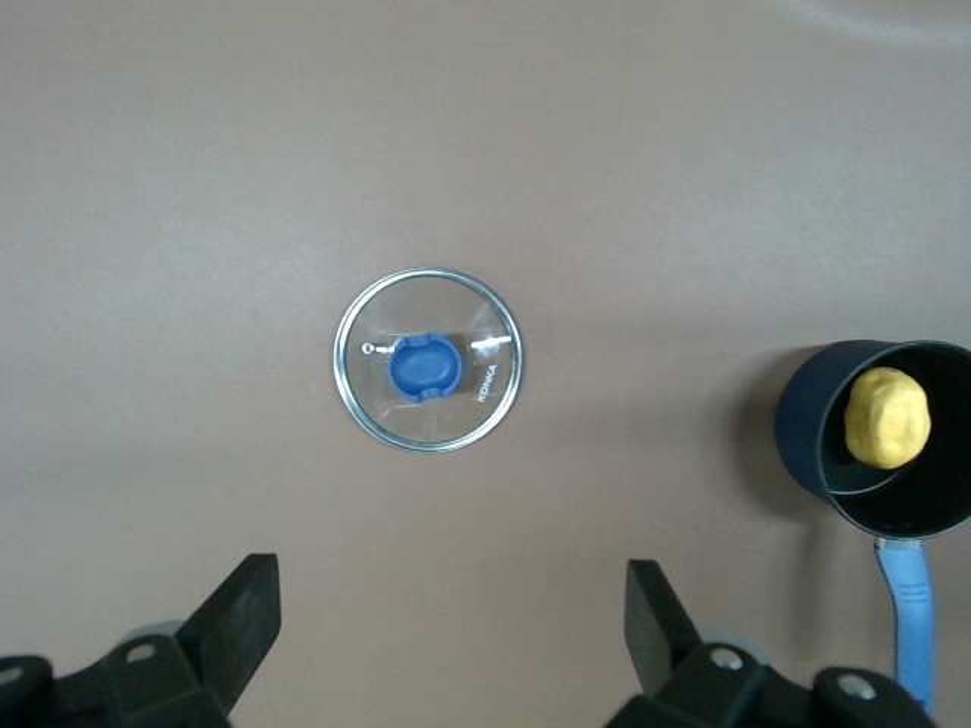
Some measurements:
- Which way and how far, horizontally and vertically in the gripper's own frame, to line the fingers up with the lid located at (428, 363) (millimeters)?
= left: 41 and up: 40
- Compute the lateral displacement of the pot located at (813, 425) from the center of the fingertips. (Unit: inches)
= right: 11.3
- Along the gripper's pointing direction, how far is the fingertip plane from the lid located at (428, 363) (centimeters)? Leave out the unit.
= 32.8
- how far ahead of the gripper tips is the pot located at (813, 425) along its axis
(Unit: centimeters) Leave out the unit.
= 33.8
